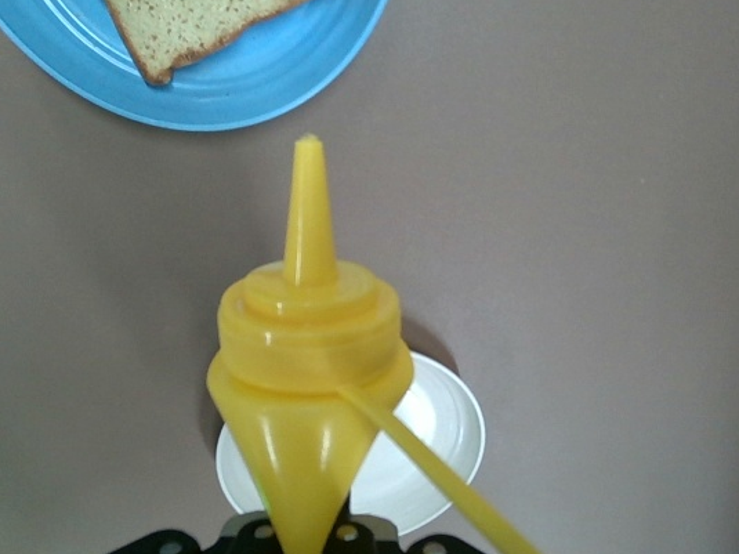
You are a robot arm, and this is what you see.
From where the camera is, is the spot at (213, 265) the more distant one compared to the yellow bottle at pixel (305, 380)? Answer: Yes
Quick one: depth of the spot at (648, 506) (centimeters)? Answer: Roughly 50.8 centimeters from the viewpoint.
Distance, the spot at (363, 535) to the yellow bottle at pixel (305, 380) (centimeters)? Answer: Best guess: 4.1 centimeters.
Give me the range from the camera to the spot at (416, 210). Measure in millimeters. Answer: That's 337 millimeters.
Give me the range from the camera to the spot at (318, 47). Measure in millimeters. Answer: Roughly 273 millimeters from the viewpoint.
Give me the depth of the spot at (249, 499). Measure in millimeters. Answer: Somewhere near 398 millimeters.
